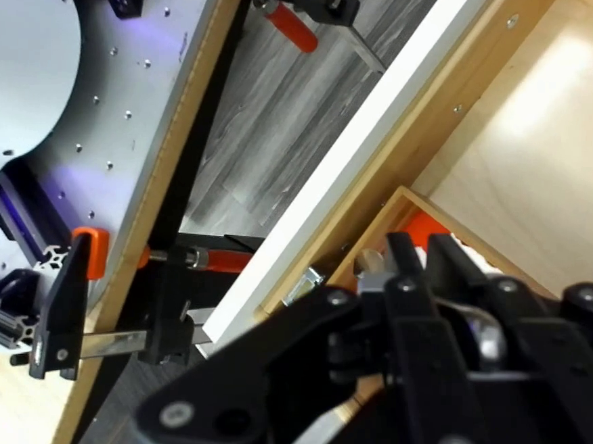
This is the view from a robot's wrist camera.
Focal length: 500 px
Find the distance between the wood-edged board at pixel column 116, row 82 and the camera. 39.0 centimetres
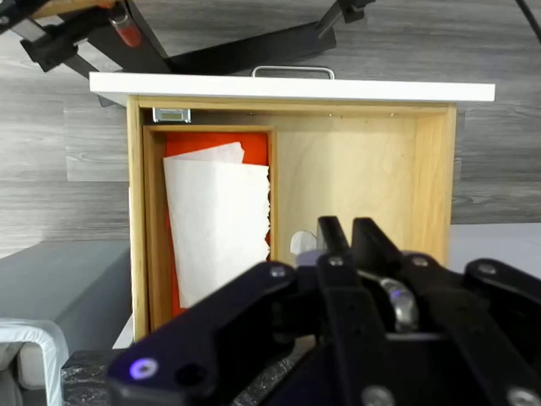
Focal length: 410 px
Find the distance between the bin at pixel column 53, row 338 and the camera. 55.3 centimetres
